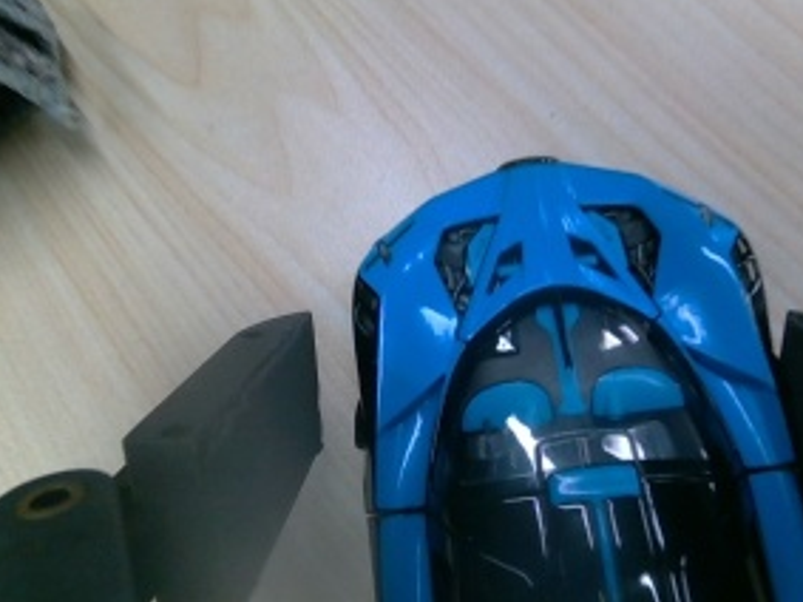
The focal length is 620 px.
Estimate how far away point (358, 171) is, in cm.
13.9
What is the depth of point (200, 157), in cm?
14.3
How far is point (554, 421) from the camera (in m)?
0.087
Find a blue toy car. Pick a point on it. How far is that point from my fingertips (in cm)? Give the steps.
Where the fingertips would meet: pixel (538, 344), depth ≈ 11.2 cm
Blue toy car: pixel (588, 501), depth ≈ 7.3 cm
Forward = object depth − fingertip depth = 7.3 − 11.2 = -3.9 cm
Right of the fingertips ≈ 0.3 cm
Down from the fingertips ≈ 1.6 cm
Distance = √(forward² + right² + down²) = √((-3.9)² + 0.3² + 1.6²) = 4.2 cm
